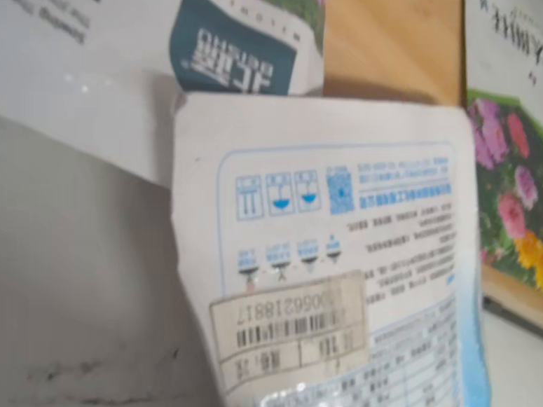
**Question:** depth from camera for the spot at (16,347)
A) 0.144 m B) 0.074 m C) 0.039 m
**Answer:** B)

**Question:** how far away is the spot at (246,161) from the camera in this shot
A) 0.047 m B) 0.097 m
**Answer:** B)

**Question:** Could you estimate how far the spot at (76,171) is from the camera?
A) 0.087 m B) 0.042 m
**Answer:** A)

**Question:** Using depth, how far is the spot at (197,155) from the spot at (382,327)?
A) 0.137 m B) 0.063 m C) 0.030 m D) 0.294 m
**Answer:** B)

